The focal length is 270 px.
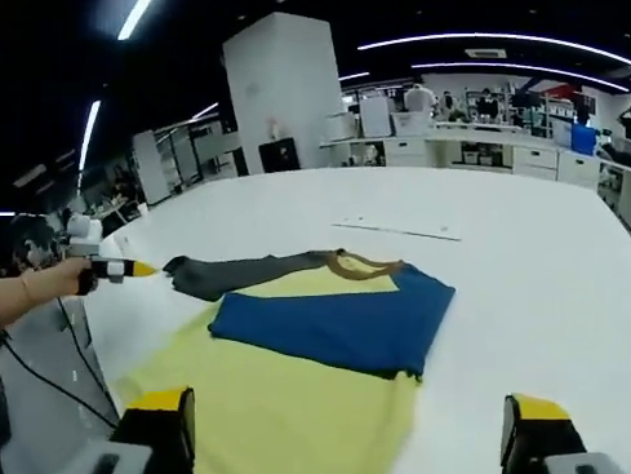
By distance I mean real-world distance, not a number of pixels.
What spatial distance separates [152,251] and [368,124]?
2.179m

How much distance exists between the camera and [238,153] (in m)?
3.456

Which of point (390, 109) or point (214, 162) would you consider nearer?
point (390, 109)

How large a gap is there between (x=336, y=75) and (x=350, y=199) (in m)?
3.041

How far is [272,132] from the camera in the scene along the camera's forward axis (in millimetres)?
2739

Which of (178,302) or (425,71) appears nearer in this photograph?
(178,302)

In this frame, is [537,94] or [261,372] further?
[537,94]

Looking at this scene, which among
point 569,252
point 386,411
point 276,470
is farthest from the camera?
point 569,252

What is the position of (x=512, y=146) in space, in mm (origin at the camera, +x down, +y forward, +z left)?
(-785, 1682, -1534)

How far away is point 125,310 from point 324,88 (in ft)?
10.563

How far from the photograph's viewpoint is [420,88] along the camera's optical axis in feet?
12.010

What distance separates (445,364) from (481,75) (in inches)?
275.77

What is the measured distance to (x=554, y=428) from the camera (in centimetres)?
4.6

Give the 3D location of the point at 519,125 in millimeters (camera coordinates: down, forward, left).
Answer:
(-2419, 4047, -3971)

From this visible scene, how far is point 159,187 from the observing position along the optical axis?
5.297m

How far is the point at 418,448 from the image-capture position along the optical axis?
16.4 centimetres

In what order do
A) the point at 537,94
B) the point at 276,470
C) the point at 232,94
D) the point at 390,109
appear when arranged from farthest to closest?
1. the point at 537,94
2. the point at 232,94
3. the point at 390,109
4. the point at 276,470

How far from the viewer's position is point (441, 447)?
0.158 meters

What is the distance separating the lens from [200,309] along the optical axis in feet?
1.409

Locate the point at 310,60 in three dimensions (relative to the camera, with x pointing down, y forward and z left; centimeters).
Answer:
(-211.6, 276.1, 11.8)

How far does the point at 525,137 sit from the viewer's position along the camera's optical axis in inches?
83.87

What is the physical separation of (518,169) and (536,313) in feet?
6.831

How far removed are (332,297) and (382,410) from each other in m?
0.191
